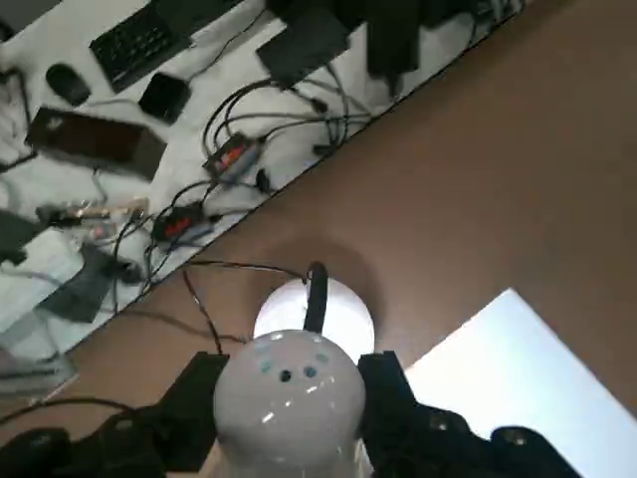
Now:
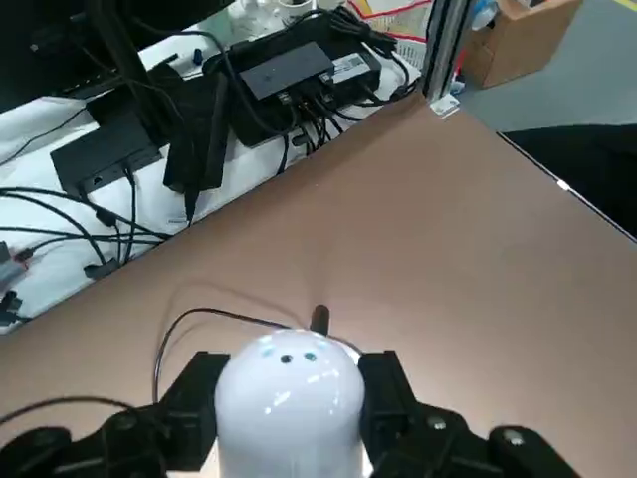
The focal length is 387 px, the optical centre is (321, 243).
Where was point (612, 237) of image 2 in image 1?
out of view
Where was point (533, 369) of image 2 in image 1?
out of view
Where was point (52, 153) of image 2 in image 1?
[259, 50]
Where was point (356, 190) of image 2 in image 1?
[546, 63]
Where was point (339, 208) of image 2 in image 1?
[531, 81]
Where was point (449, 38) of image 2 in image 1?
out of view
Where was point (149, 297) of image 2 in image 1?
[374, 167]
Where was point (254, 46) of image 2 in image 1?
out of view
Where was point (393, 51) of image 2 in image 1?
out of view
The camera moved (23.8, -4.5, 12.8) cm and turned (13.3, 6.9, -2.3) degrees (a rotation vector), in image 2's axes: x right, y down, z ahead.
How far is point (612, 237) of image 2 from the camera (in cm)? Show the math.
In image 1: out of view, so can't triangulate
Estimated depth ≈ 52.4 cm
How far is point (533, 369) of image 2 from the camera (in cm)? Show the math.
In image 1: out of view, so can't triangulate
Estimated depth ≈ 44.8 cm
